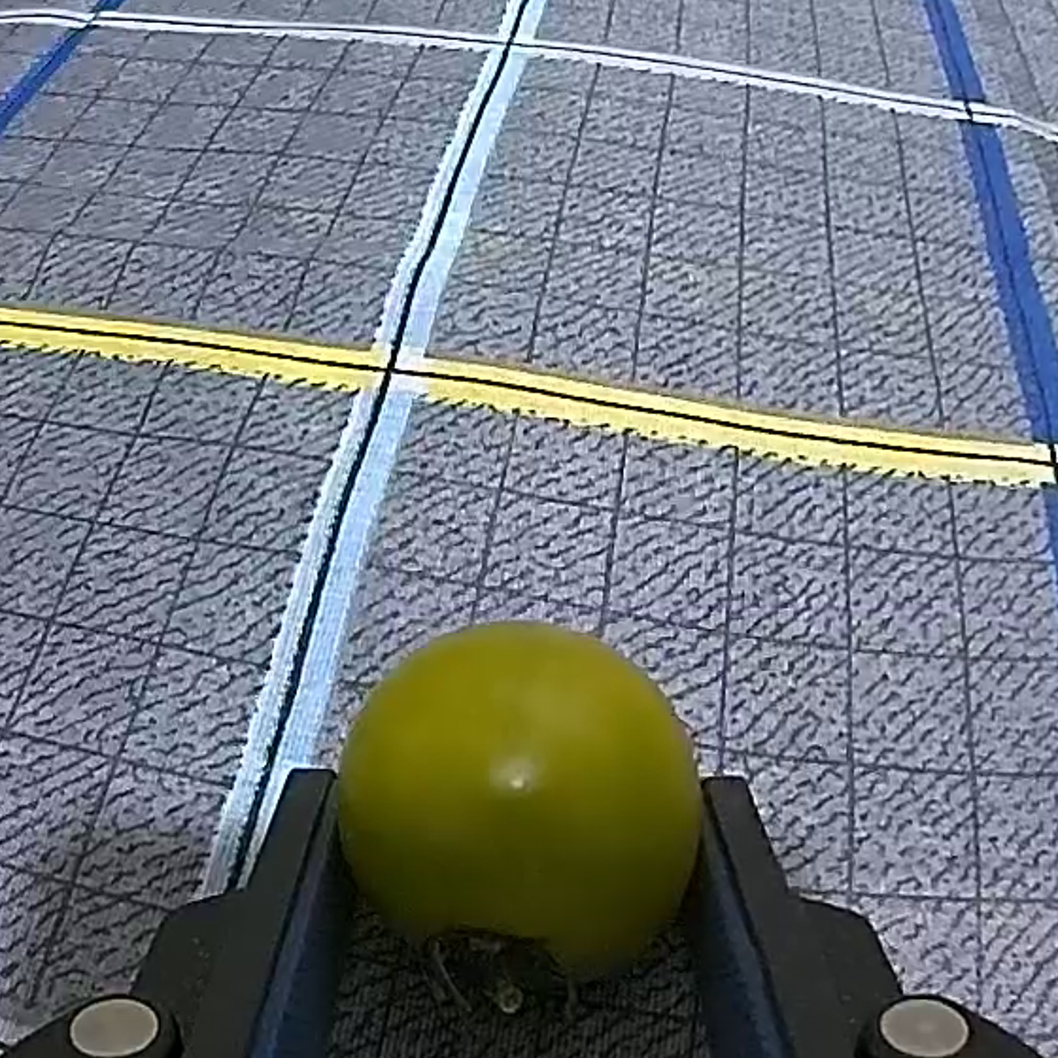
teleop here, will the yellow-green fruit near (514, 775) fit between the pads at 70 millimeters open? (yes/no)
yes
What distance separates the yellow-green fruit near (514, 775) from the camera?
Maybe 0.098 meters.
